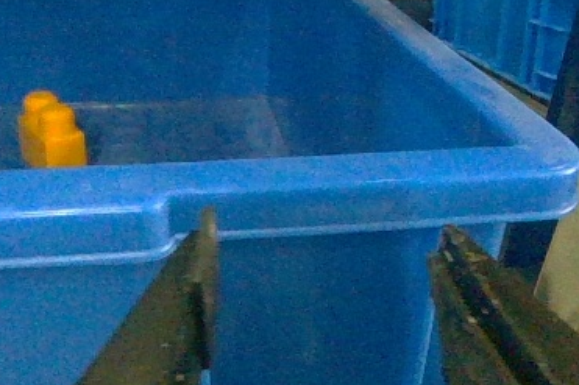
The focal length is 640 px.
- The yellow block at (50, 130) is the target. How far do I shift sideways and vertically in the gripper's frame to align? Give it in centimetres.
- Left 17.3cm, then down 18.3cm.
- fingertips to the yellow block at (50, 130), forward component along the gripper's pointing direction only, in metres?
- 0.334m.
